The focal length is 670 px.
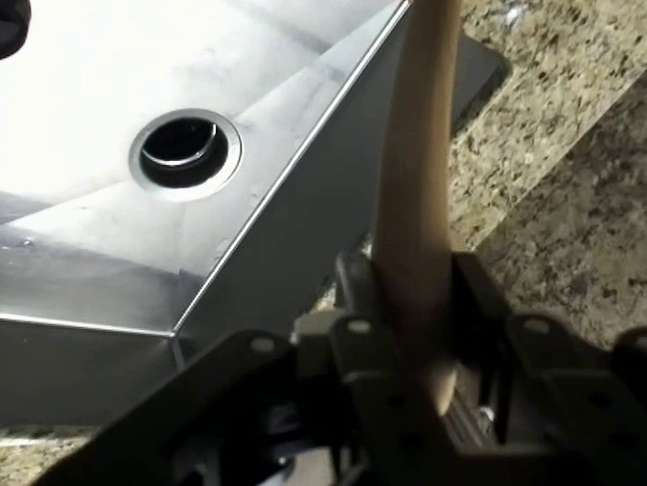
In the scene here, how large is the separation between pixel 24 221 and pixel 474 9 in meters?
0.465

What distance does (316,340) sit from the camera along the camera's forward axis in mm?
132

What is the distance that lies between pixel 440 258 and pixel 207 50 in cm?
48.5

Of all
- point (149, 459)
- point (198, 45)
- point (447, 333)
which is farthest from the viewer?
point (198, 45)

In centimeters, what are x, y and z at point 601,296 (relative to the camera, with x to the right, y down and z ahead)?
(23.1, 4.4, 57.4)

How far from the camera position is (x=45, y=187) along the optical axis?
638 millimetres

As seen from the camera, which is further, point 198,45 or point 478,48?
point 198,45

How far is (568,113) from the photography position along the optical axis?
58.2 centimetres

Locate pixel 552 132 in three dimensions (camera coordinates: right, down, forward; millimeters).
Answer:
(199, -96, 594)

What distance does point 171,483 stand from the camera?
0.089 m

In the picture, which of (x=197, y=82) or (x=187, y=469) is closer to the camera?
(x=187, y=469)

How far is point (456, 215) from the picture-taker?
0.630 m

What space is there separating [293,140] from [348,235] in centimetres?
13.1

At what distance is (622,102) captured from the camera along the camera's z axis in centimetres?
58.9

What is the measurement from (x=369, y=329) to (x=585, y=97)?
0.514 meters

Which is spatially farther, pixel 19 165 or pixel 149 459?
pixel 19 165

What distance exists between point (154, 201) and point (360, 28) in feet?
0.897

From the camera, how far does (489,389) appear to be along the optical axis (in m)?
0.140

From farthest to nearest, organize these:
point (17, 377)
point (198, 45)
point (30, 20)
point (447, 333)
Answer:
point (17, 377) → point (198, 45) → point (30, 20) → point (447, 333)

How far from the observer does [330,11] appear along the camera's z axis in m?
0.610

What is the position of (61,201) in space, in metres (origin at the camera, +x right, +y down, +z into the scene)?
(-0.260, -0.041, 0.656)

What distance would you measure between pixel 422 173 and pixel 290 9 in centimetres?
47.0

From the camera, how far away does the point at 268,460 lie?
0.398ft
